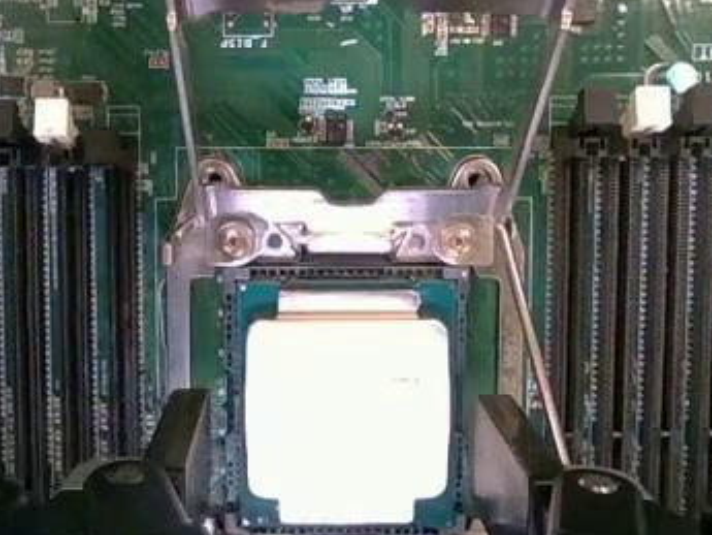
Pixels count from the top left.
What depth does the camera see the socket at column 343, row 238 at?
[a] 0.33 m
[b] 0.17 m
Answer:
[b] 0.17 m
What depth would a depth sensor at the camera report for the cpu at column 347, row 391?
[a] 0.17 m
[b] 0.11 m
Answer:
[a] 0.17 m
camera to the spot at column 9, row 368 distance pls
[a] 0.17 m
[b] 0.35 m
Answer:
[a] 0.17 m
